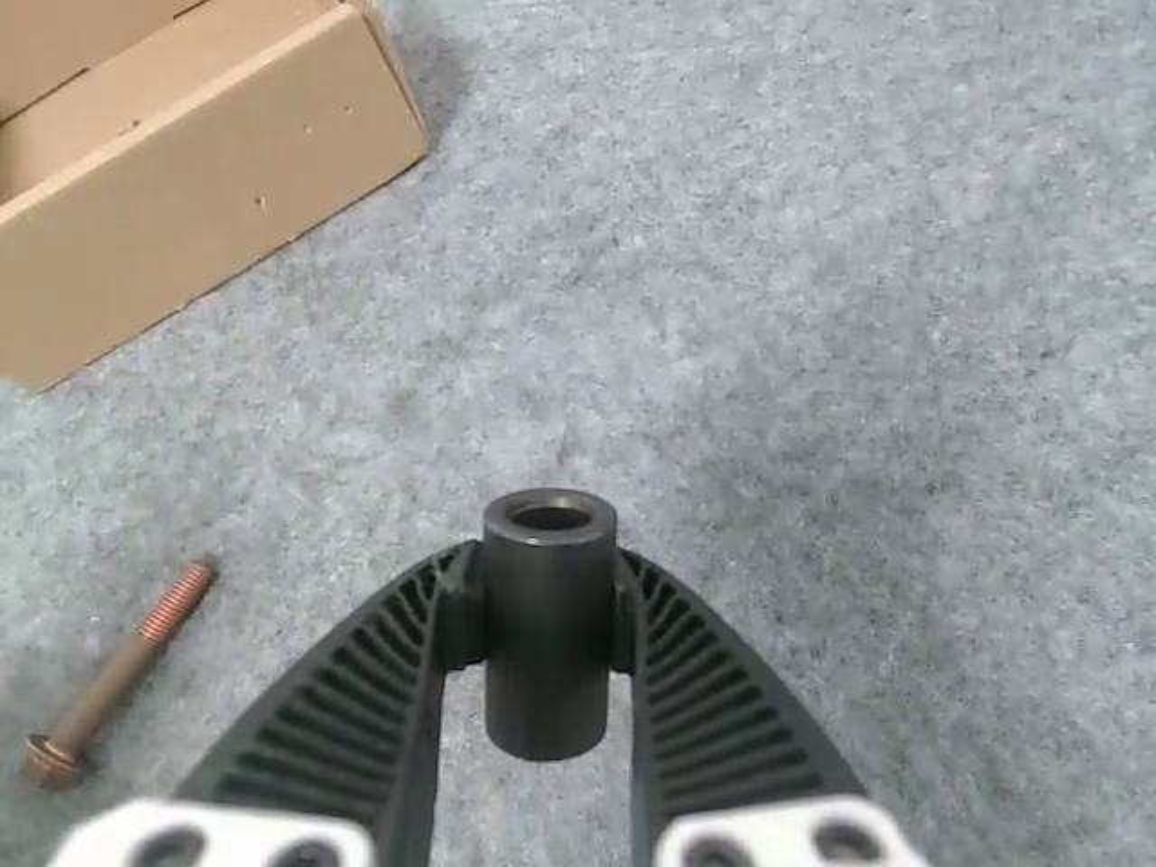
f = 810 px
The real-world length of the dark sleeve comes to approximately 4.2 centimeters.
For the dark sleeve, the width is 1.9 centimeters.
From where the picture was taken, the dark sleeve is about 12.0 centimeters away.
